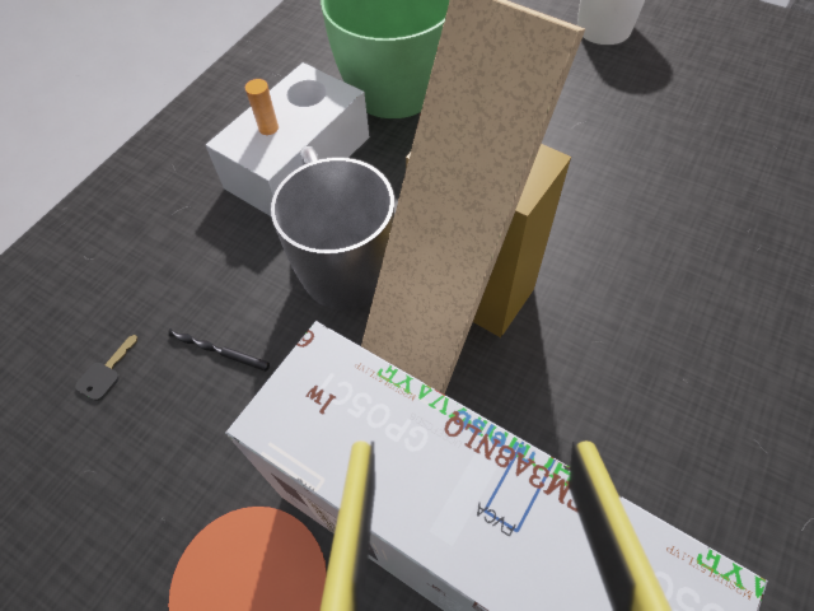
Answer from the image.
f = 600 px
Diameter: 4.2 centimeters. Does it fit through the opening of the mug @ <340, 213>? yes
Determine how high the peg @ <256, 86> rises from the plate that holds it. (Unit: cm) 3.7
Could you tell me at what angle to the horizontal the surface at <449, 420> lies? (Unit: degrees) 0
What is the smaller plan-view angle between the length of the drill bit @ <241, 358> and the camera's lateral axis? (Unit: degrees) 21
